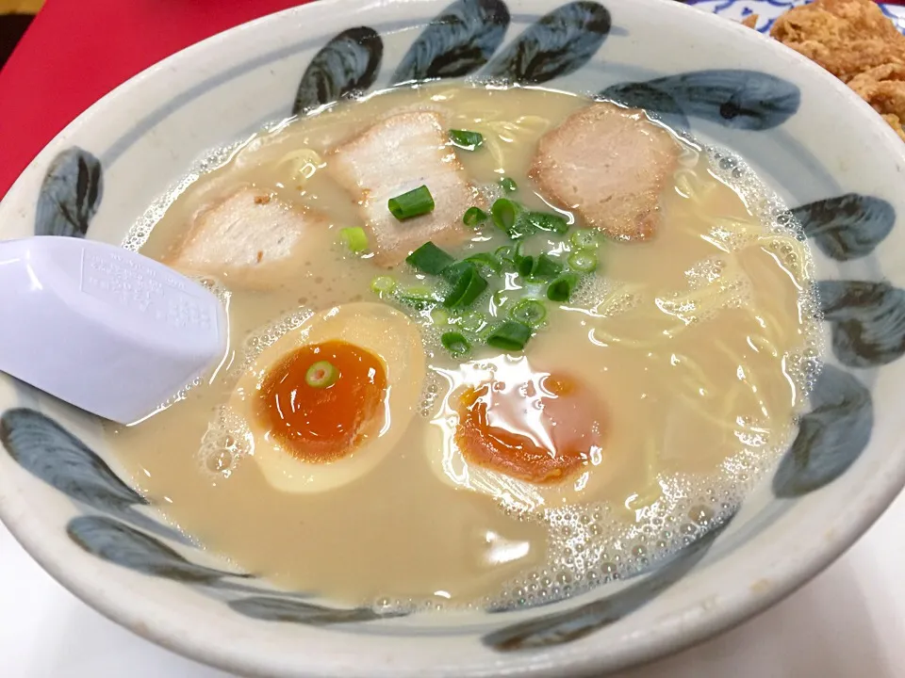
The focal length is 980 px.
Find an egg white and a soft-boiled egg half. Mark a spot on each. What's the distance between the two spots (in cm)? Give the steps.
Egg white: at (396, 403), depth ≈ 23.9 cm
Soft-boiled egg half: at (331, 395), depth ≈ 23.7 cm
Gap in the image plane ≈ 1.6 cm
Depth gap = 23.9 - 23.7 = 0.2 cm
Distance = √(gap in the image plane² + depth gap²) = √(1.6² + 0.2²) = 1.6 cm
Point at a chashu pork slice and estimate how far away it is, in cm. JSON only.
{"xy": [246, 240], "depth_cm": 27.3}
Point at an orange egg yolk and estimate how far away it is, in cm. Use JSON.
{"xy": [531, 427], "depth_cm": 23.2}
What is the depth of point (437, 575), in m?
0.210
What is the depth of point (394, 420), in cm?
23.6
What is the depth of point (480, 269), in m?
0.263
